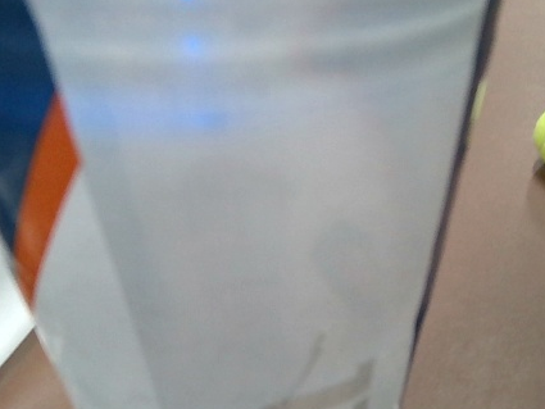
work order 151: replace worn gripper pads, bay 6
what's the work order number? the work order number is 151.
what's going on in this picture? it's a blurry close-up of a shiny pale grey surface with orange and dark blue at its left, in front of a brownish surface with part of a yellow-green object at the right edge.
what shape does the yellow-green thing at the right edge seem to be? rounded, like part of a ball
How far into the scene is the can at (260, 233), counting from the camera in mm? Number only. 75
